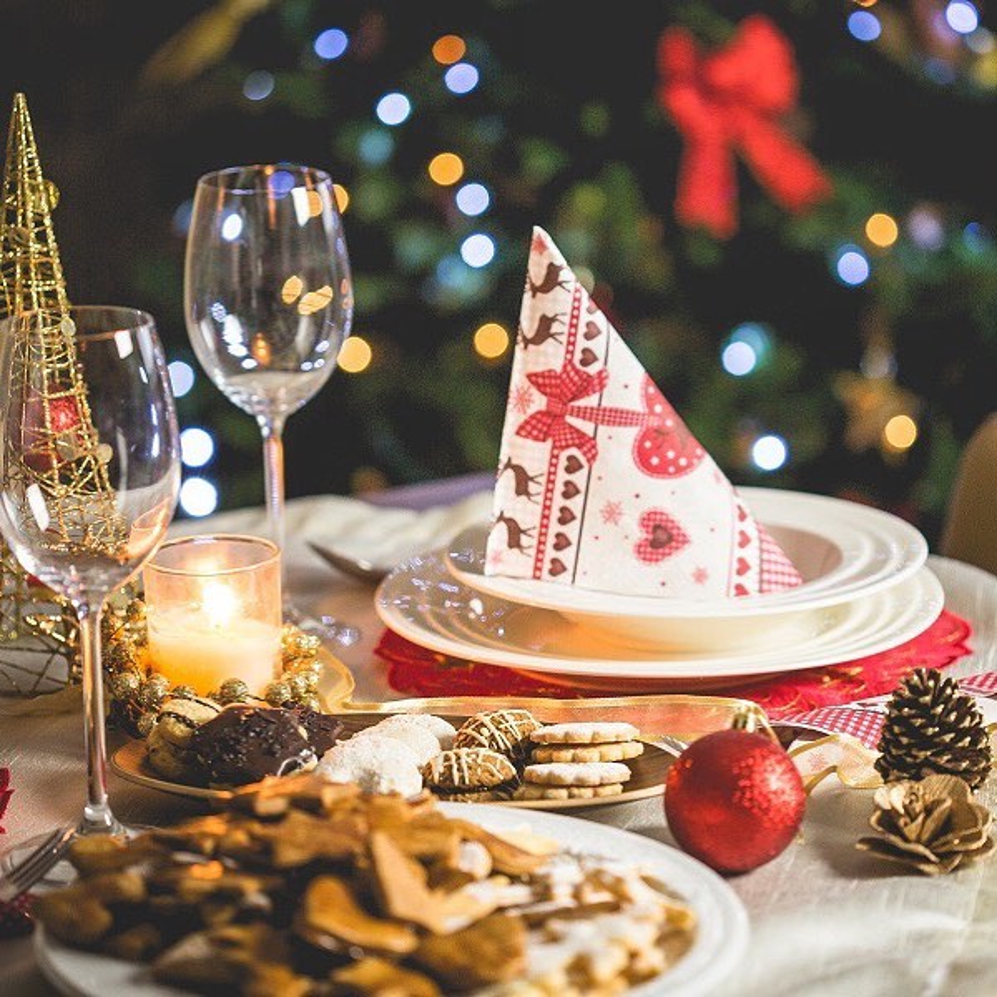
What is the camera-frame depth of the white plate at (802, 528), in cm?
105.2
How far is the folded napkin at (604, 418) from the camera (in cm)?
106.7
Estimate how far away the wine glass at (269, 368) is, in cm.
111.8
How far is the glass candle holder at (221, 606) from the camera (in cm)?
101.7
